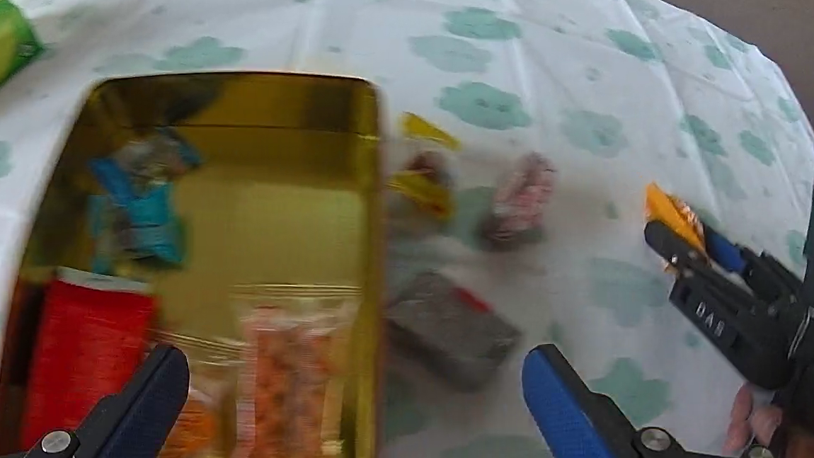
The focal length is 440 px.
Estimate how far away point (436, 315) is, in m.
0.196
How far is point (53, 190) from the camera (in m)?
0.192
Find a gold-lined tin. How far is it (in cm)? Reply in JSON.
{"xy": [289, 144], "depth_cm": 26.6}
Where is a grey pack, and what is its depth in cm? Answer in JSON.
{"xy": [451, 328], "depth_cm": 19.4}
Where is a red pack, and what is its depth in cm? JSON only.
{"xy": [90, 349], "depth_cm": 17.0}
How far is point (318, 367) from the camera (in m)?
0.186
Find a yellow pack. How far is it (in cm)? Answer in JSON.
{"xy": [423, 179], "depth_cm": 23.5}
